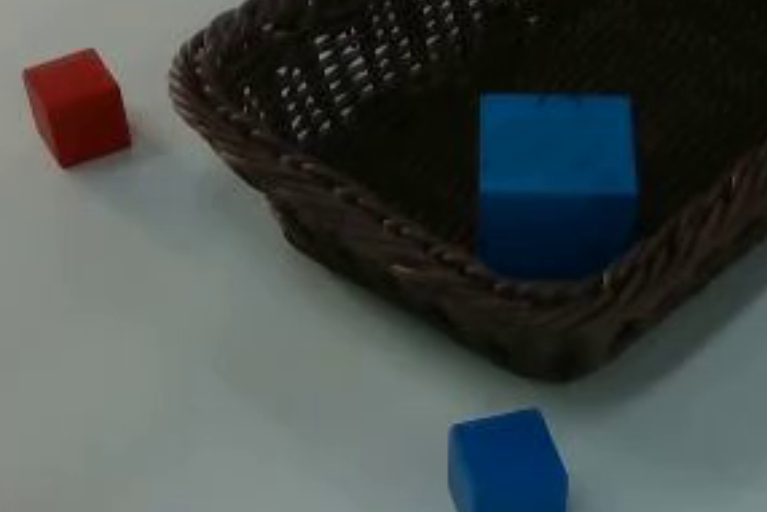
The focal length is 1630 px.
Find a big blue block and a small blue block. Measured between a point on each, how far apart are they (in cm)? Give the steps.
Big blue block: pixel (556, 218), depth: about 51.7 cm
Small blue block: pixel (502, 462), depth: about 48.4 cm
Difference in the image plane: about 8.0 cm
Depth difference = 51.7 - 48.4 = 3.3 cm
Straight-line distance = sqrt(difference in the image plane^2 + depth difference^2) = sqrt(8.0^2 + 3.3^2) = 8.7 cm
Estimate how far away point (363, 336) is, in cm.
56.2
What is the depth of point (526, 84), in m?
0.64
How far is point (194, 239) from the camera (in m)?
0.60
